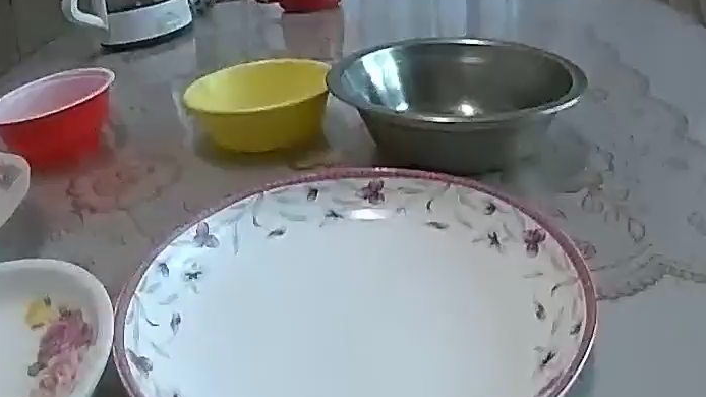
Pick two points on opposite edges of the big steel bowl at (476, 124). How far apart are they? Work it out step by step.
Actual size ≈ 13.1 cm
Edge pixels: (352, 105), (572, 105)
Size in the image = 572 − 352 = 220 px
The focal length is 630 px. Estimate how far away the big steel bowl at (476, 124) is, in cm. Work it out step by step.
Distance = focal length × actual size ÷ size in the image = 630 × 13.1 ÷ 220 = 37.5 cm
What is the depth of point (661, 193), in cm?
36.3
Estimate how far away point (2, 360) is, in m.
0.260
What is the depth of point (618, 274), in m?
0.300
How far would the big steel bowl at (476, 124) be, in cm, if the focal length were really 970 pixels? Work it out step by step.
Distance = focal length × actual size ÷ size in the image = 970 × 13.1 ÷ 220 = 57.8 cm
